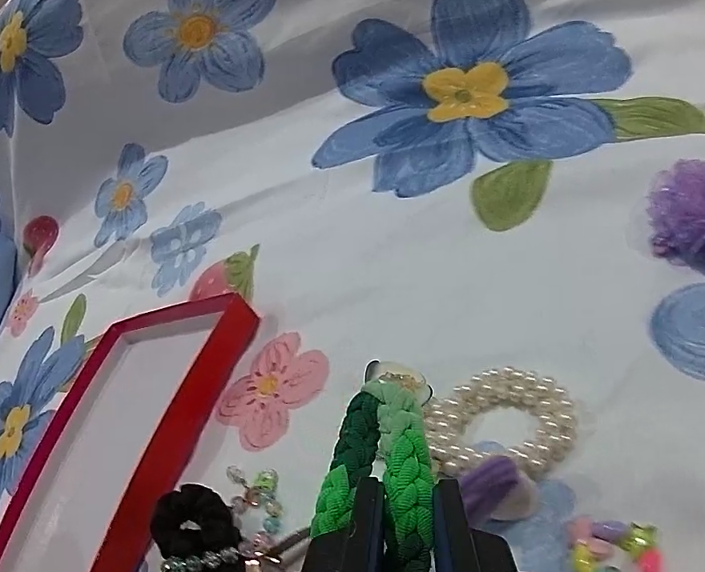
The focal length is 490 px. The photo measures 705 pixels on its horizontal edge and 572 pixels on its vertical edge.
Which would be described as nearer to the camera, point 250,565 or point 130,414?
point 250,565

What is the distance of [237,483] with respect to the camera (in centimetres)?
25.0

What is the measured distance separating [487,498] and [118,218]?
0.571 metres

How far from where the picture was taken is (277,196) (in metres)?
0.437

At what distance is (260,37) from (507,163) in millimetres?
306

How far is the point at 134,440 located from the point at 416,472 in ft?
0.965

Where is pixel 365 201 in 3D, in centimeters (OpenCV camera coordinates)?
(0.9, -6.4, 36.8)

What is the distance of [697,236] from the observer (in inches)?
7.74

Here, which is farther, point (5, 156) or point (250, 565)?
point (5, 156)

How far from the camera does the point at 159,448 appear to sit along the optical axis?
0.879ft

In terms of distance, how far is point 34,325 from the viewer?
60.3 cm

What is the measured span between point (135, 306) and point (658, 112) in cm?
51.5

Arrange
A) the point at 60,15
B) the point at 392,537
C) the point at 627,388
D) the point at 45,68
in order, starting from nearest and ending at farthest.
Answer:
the point at 392,537, the point at 627,388, the point at 60,15, the point at 45,68

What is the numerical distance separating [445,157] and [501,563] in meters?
0.321

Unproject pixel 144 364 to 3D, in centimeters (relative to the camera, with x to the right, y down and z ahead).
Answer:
(-18.3, 6.3, 40.1)

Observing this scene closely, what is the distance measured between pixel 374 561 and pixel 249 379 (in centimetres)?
23.8

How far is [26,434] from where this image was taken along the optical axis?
1.455ft

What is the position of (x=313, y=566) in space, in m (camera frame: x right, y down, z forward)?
(-0.009, 0.053, 0.083)

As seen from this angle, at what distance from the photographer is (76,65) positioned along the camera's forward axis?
50.2cm

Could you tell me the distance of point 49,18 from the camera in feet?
1.533

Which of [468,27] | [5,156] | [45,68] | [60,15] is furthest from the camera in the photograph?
[5,156]

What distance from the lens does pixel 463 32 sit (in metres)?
0.423

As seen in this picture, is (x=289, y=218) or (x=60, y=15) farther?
(x=60, y=15)
